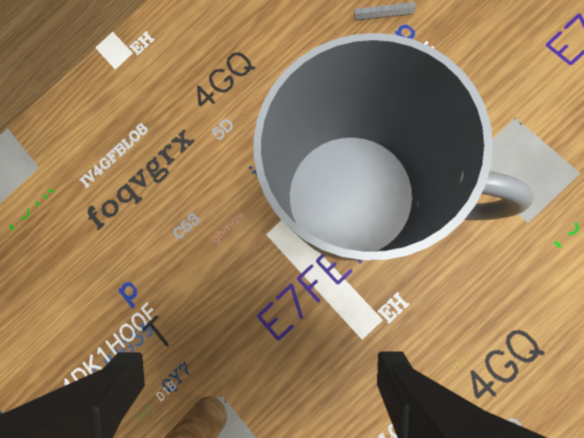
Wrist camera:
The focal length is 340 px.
the mug at (379, 149) z distance from camera: 24.2 cm
depth reading for the spot at pixel (466, 91): 13.2 cm
the spot at pixel (68, 209) depth from viewpoint: 26.5 cm
the spot at pixel (385, 327) or the spot at pixel (405, 67) farther away: The spot at pixel (385, 327)
closest to lens, the spot at pixel (378, 116) or the spot at pixel (532, 140): The spot at pixel (378, 116)
the spot at pixel (446, 332) depth (from camera): 22.7 cm
